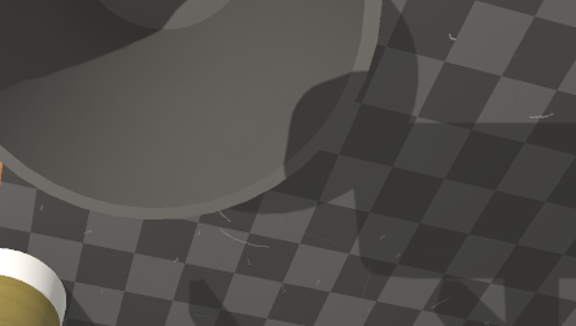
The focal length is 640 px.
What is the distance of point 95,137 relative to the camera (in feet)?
0.47

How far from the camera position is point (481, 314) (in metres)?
0.28

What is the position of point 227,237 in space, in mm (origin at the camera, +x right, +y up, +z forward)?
(-23, -28, 240)

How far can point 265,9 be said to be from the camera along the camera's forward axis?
0.17 meters

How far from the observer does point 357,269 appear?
255mm

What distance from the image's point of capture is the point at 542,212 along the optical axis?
0.827 ft

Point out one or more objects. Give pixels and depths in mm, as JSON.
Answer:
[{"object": "cup", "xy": [149, 33], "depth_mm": 189}]

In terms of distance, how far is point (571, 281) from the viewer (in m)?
0.27

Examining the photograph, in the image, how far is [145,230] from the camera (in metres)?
0.23

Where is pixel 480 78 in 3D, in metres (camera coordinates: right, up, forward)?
(0.061, 0.027, 0.220)

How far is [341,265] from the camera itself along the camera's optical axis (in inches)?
9.98
